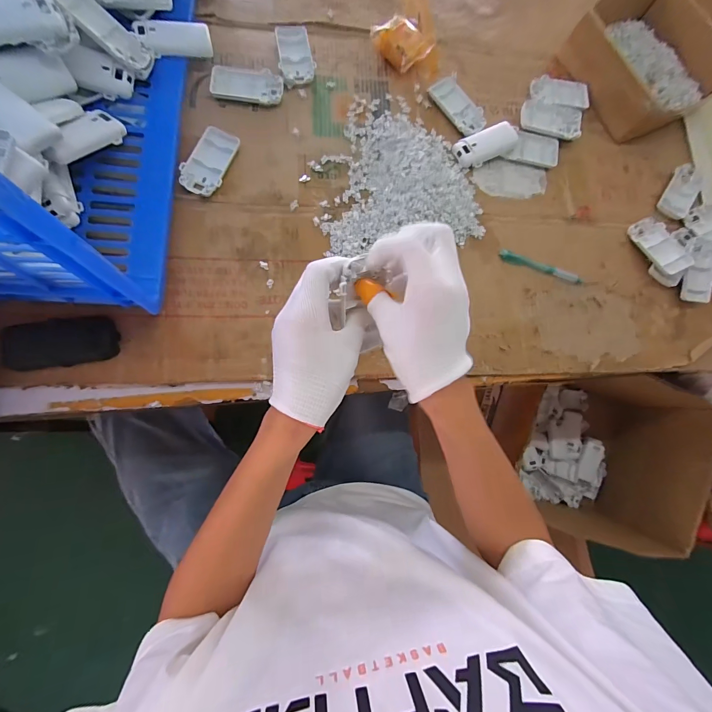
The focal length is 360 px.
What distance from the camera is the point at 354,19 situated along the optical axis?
21.06 inches

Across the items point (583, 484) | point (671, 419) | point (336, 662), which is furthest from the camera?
point (583, 484)

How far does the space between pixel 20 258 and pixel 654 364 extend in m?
0.77

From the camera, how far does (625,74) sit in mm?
508

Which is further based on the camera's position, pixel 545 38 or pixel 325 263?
pixel 545 38

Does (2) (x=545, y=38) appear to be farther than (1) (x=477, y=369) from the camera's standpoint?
Yes

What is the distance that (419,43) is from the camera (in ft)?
1.69

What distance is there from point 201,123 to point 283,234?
18.6 centimetres

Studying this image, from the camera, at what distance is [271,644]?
268 mm

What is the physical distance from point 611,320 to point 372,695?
540 millimetres

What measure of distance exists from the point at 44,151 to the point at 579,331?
68.3 cm

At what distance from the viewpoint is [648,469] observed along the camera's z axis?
723 mm

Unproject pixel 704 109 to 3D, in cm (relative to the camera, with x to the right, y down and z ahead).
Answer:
(54.9, -38.8, 56.0)

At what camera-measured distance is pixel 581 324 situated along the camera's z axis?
51.1 cm

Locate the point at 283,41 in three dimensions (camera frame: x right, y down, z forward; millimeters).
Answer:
(-103, -443, 502)

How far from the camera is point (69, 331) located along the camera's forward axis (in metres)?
0.40

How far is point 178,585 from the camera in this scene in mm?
320

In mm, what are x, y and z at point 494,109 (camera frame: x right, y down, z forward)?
(213, -377, 545)

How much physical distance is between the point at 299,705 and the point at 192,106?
632 mm

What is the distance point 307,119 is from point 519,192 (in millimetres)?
325

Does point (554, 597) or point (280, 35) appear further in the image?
point (280, 35)

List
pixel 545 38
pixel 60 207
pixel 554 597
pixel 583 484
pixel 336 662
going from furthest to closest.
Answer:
pixel 583 484, pixel 545 38, pixel 60 207, pixel 554 597, pixel 336 662

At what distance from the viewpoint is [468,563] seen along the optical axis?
366 mm
